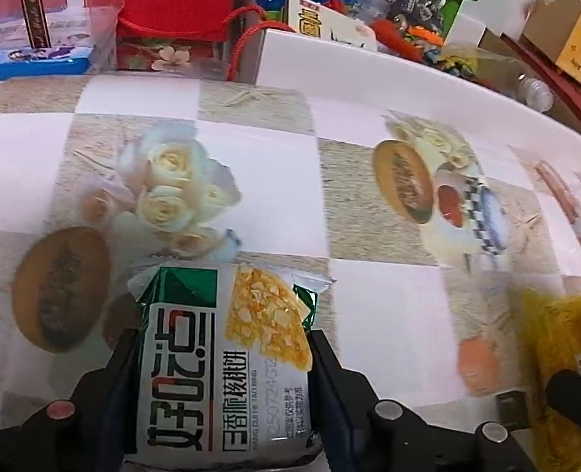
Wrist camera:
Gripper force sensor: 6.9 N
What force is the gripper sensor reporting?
The gripper force sensor reports 6.9 N.
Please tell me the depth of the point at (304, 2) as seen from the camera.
32.3 cm
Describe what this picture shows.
A black gripper holds a small packet with Chinese writing on it above a checkered tablecloth with printed roses, with assorted items along the far edge.
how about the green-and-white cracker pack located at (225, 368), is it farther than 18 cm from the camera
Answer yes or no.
no
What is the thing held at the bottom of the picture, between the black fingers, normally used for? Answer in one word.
Eating
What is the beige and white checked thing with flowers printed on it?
A tablecloth
